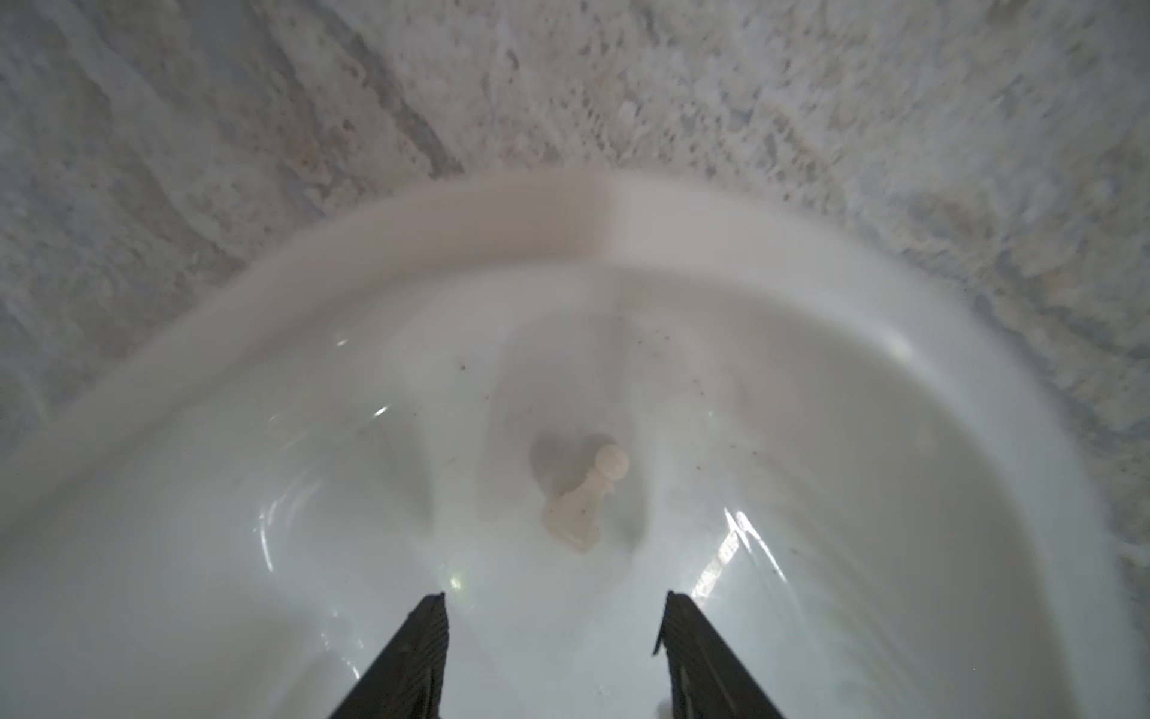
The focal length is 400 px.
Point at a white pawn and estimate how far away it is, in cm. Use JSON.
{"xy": [569, 513], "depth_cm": 10.8}
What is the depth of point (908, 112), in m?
0.08
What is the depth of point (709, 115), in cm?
8.1
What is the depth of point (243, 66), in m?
0.09
